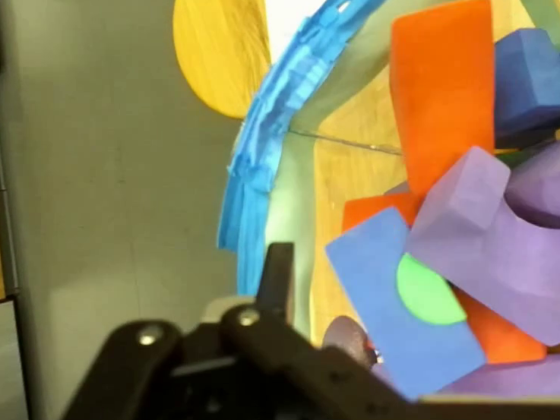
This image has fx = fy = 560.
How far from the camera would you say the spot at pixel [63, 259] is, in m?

Roughly 2.152 meters

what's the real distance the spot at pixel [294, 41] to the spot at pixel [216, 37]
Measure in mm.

Roughly 759 millimeters

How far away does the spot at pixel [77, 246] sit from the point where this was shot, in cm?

Roughly 209.9 centimeters

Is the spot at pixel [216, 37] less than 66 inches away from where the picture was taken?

Yes

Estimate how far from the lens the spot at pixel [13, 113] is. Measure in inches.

Roughly 88.7 inches

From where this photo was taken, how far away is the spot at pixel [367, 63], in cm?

Roughly 23.7 centimeters

